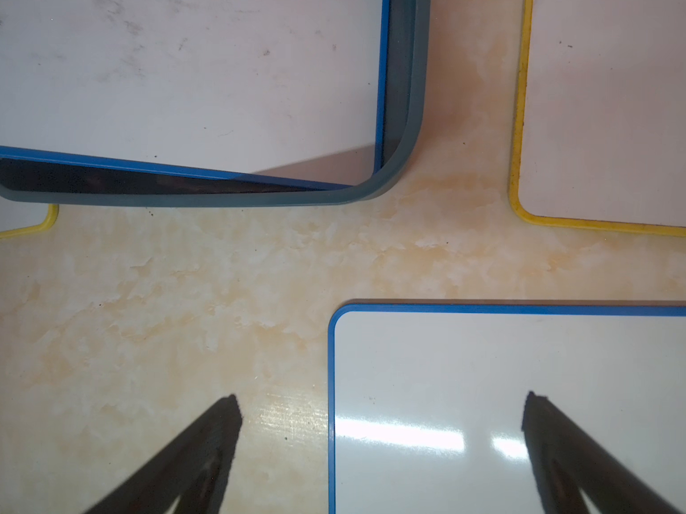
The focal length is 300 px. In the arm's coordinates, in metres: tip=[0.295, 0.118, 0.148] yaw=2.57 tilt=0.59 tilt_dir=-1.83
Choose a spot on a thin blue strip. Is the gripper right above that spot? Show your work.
Thin blue strip: pixel (360, 307)
Spot straight below the gripper: (414, 337)
Gap right in the picture ≈ -0.043 m
Gap up in the picture ≈ 0.020 m
Picture right, in the arm's axes = (cos(yaw), sin(yaw)) = (cos(2.57), sin(2.57)) = (-0.841, 0.541)
Picture up, in the arm's axes = (-sin(yaw), cos(yaw)) = (-0.541, -0.841)
Move = gap right × picture right + gap up × picture up = -0.043 × (-0.841, 0.541) + 0.020 × (-0.541, -0.841) = (0.025, -0.040) m
Goal = tip + move = (0.295, 0.118) + (0.025, -0.040) = (0.320, 0.078) m
Distance to move = √(0.025² + (-0.040)²) = 0.047 m
Lined up (within 0.02 m)? 0.047 ≥ 0.02, so no
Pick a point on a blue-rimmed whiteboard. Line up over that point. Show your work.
Blue-rimmed whiteboard: pixel (214, 82)
Spot straight below the gripper: (414, 337)
Gap right in the picture ≈ -0.173 m
Gap up in the picture ≈ 0.203 m
Picture right, in the arm's axes = (cos(yaw), sin(yaw)) = (cos(2.57), sin(2.57)) = (-0.841, 0.541)
Picture up, in the arm's axes = (-sin(yaw), cos(yaw)) = (-0.541, -0.841)
Move = gap right × picture right + gap up × picture up = -0.173 × (-0.841, 0.541) + 0.203 × (-0.541, -0.841) = (0.036, -0.264) m
Goal = tip + move = (0.295, 0.118) + (0.036, -0.264) = (0.331, -0.146) m
Distance to move = √(0.036² + (-0.264)²) = 0.266 m
Lined up to begin with (within 0.02 m)? 0.266 ≥ 0.02, so no
